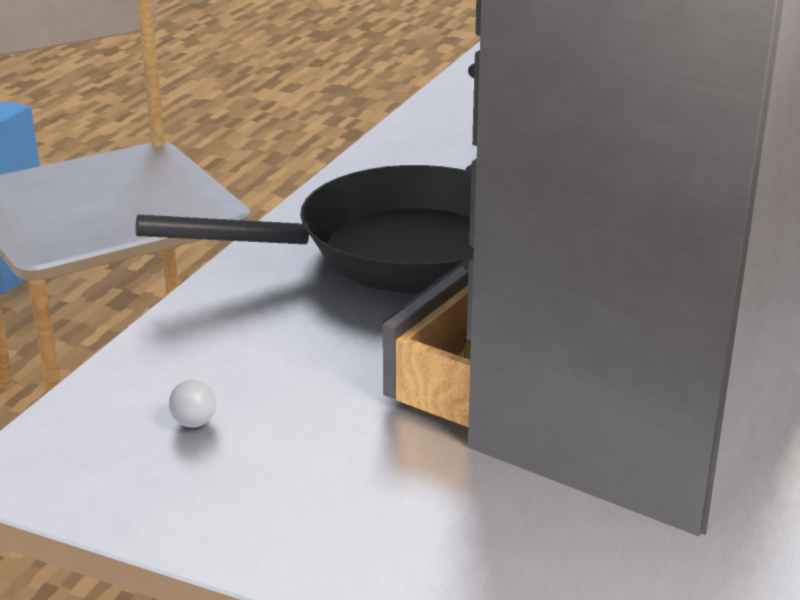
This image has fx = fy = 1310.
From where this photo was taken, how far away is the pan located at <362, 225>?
1.424 metres
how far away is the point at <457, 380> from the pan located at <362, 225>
0.395 metres
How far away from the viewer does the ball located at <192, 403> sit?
1.073 metres
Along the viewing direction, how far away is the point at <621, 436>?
0.976 metres
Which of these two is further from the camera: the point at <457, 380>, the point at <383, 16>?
The point at <383, 16>
